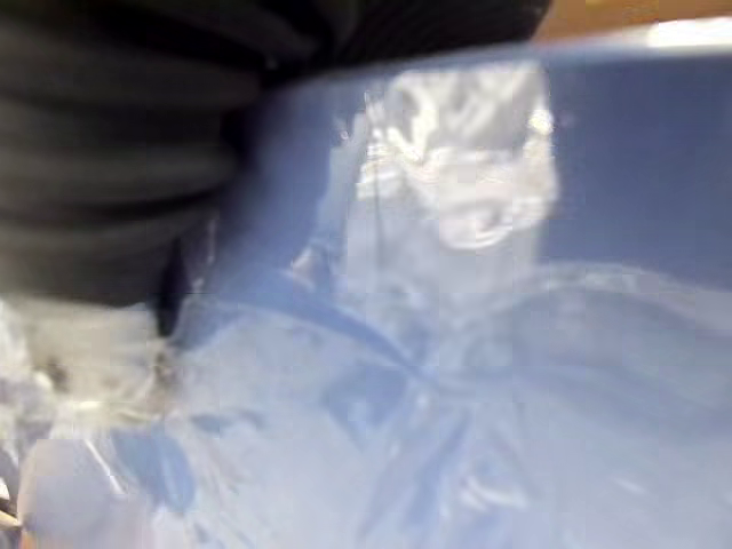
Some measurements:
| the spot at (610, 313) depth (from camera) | 11 centimeters |
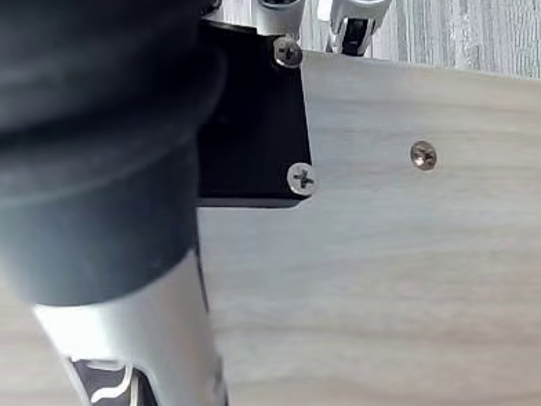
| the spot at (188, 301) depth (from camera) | 7 centimeters |
